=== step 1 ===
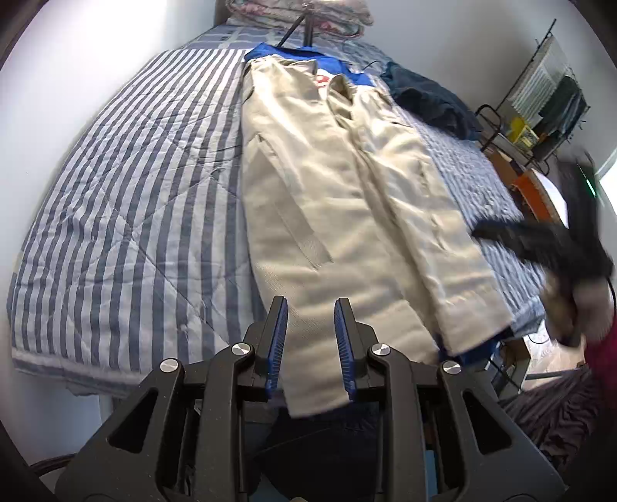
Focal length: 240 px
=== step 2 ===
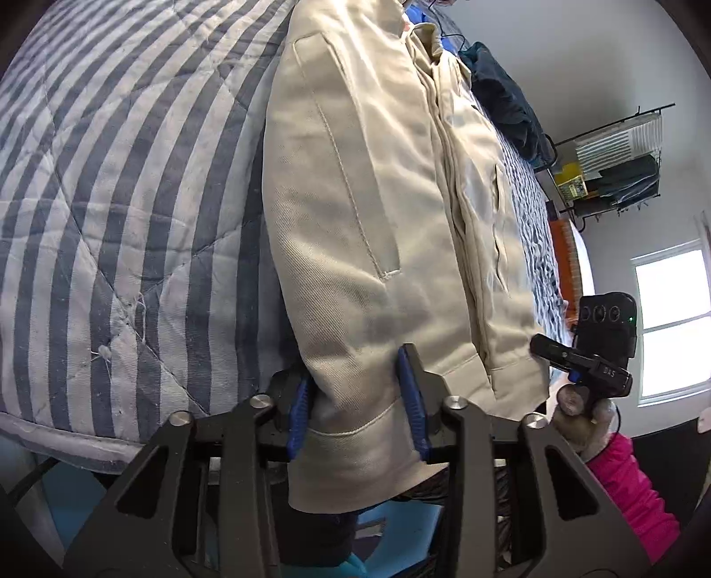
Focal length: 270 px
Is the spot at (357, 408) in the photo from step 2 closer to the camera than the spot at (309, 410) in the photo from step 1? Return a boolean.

True

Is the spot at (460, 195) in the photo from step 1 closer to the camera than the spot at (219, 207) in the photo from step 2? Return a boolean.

False

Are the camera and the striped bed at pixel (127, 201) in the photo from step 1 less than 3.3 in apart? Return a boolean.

False

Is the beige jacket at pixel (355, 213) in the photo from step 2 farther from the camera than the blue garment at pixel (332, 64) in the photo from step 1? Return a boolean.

False

